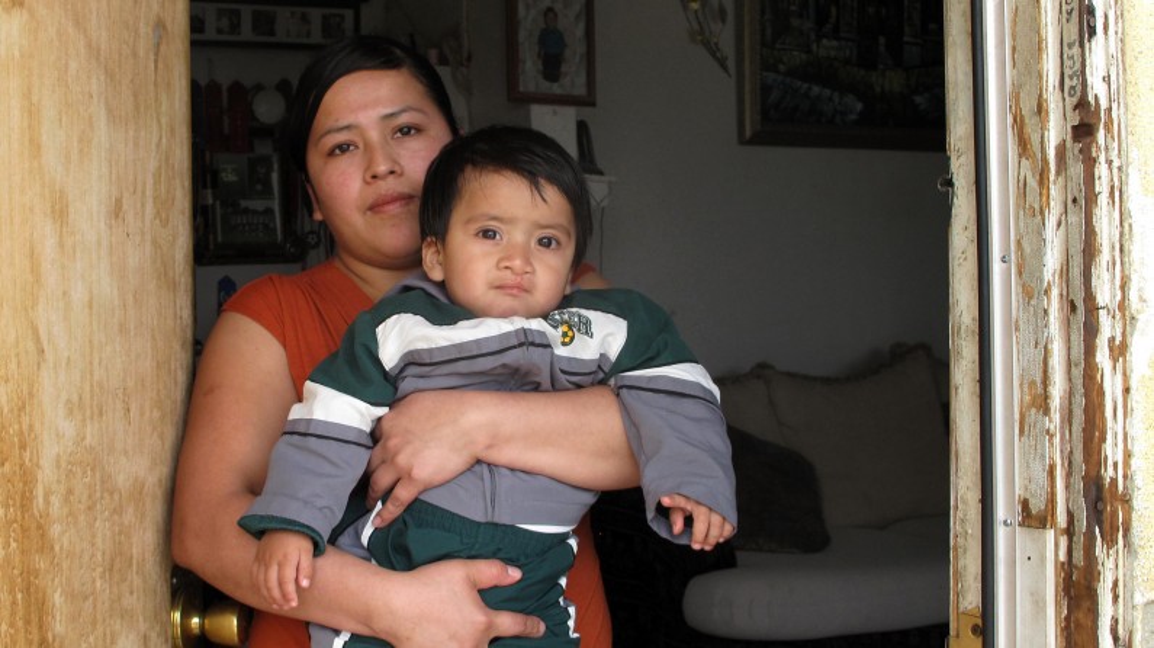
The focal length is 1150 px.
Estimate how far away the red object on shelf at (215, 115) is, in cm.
543.8
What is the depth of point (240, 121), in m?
5.465
